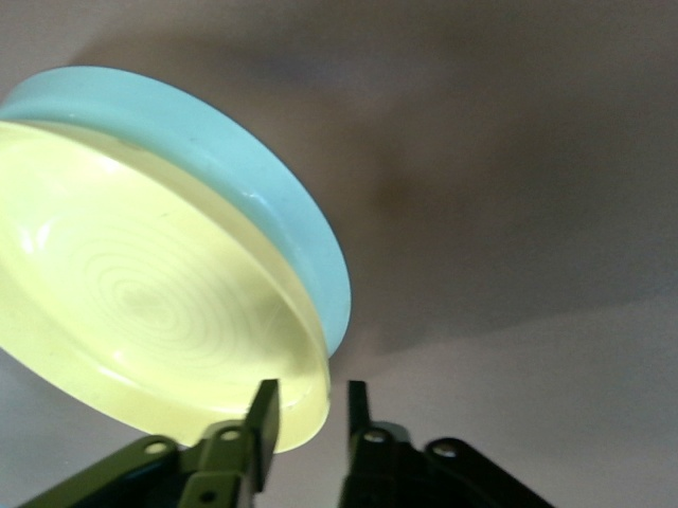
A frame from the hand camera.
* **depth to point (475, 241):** 14.0 centimetres
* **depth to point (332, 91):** 12.2 centimetres
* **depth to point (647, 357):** 15.0 centimetres
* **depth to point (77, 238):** 16.5 centimetres
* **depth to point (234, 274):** 15.3 centimetres
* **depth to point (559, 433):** 19.3 centimetres
